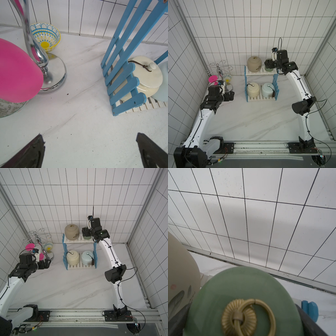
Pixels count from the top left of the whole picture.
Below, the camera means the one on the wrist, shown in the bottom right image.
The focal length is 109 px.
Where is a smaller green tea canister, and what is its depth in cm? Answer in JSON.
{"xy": [225, 285], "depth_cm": 7.8}
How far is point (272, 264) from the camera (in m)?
0.47
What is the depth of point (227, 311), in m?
0.07
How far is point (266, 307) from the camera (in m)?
0.07
